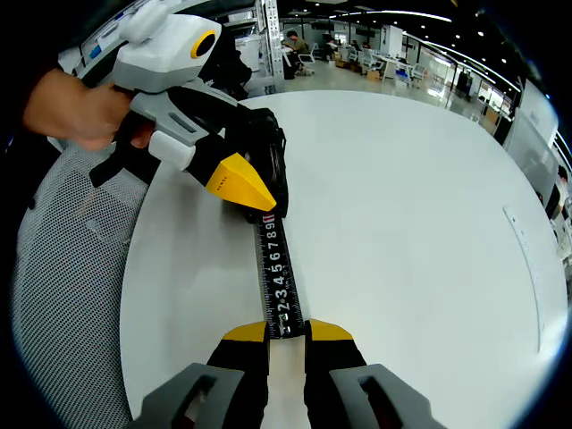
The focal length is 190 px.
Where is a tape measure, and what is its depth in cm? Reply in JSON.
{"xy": [282, 310], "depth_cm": 11.0}
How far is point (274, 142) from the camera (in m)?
0.147
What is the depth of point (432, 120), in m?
0.308
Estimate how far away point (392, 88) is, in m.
2.463
